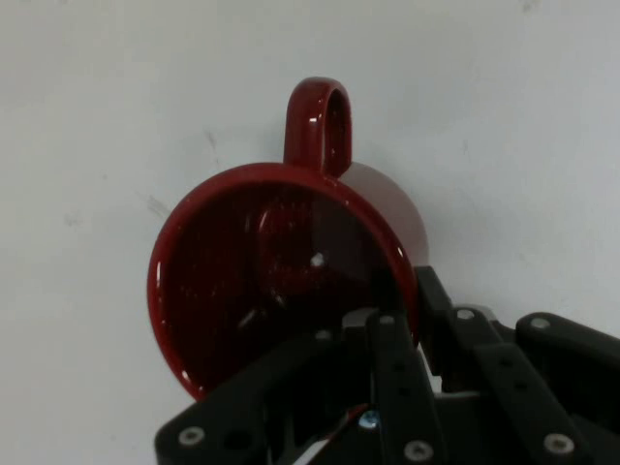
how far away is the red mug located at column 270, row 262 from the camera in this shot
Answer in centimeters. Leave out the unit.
25.3
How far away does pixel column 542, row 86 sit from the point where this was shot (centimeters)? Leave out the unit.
26.7
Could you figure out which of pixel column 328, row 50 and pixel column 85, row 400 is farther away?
pixel column 85, row 400
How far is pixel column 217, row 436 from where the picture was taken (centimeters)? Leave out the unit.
10.7
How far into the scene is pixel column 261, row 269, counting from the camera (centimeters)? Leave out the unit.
25.3
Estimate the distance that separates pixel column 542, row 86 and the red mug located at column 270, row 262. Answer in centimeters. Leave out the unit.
14.6
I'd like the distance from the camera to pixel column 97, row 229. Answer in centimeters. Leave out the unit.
34.8
